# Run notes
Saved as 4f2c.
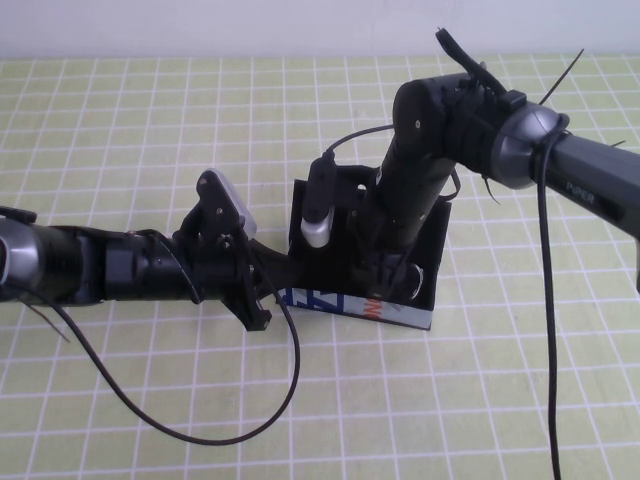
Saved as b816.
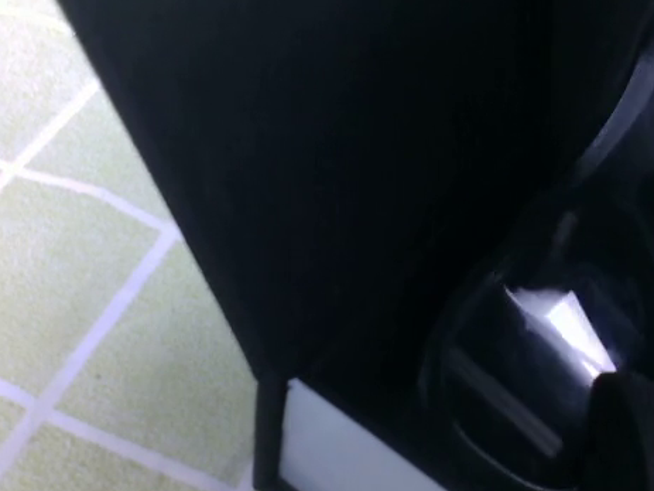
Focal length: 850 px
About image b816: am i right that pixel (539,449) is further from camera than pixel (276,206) yes
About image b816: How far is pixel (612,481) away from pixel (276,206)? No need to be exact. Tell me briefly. The 3D distance between pixel (612,481) and pixel (276,206) comes to 53 millimeters.
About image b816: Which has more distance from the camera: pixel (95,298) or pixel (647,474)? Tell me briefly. Between pixel (647,474) and pixel (95,298), the object deeper in the scene is pixel (95,298).
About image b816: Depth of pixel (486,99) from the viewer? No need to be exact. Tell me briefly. Along the camera's viewing axis, pixel (486,99) is 147 millimeters out.
